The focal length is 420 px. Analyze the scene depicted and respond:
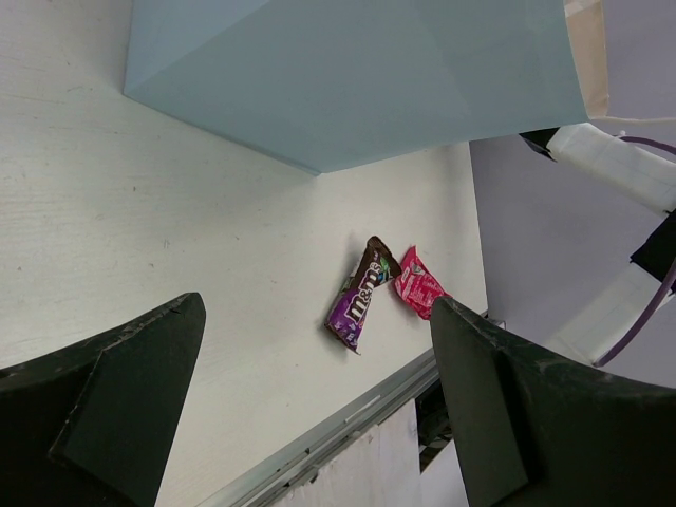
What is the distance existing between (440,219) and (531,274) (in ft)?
0.89

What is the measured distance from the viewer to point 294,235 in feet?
1.37

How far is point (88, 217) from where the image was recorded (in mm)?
271

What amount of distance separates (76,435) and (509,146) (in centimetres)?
86.5

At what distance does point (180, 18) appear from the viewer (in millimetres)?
255

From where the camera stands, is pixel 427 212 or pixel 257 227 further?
pixel 427 212

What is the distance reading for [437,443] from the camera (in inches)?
24.97

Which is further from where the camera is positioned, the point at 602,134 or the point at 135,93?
the point at 602,134

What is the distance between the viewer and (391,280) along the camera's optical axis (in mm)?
549

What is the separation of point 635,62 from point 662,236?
371 mm

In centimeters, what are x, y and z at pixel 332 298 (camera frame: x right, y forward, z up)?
(0.2, 45.6, -4.5)

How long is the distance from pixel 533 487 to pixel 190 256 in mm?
295

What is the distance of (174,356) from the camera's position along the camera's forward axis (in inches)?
4.88

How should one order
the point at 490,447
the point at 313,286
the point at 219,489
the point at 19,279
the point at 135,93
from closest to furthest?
the point at 490,447, the point at 19,279, the point at 135,93, the point at 219,489, the point at 313,286

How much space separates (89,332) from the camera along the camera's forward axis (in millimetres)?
267

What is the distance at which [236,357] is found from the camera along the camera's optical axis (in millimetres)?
355

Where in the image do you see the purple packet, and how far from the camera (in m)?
[359, 297], 0.447 m

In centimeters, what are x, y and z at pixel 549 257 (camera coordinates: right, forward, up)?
(42.1, 78.9, 0.1)
